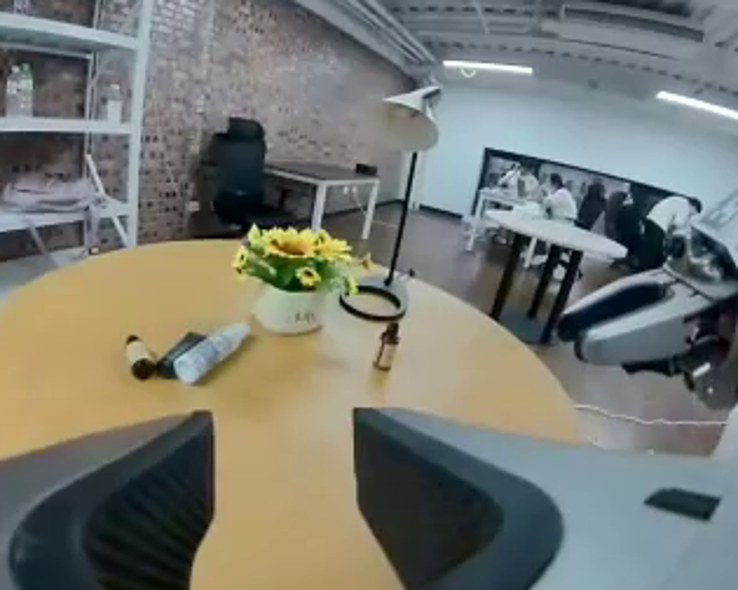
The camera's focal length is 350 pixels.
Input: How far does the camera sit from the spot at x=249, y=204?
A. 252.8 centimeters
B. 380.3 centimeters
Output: A.
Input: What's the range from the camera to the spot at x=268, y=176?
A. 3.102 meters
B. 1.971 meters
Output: A.
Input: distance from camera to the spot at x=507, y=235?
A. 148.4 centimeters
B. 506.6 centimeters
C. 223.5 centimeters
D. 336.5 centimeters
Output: B.
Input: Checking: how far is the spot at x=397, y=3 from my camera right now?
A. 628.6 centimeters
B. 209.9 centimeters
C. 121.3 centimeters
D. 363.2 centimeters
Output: D.
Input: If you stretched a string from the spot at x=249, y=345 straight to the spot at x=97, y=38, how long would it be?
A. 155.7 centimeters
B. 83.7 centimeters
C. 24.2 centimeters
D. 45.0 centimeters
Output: A.
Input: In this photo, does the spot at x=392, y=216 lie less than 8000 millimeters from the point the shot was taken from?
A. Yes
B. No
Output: A.
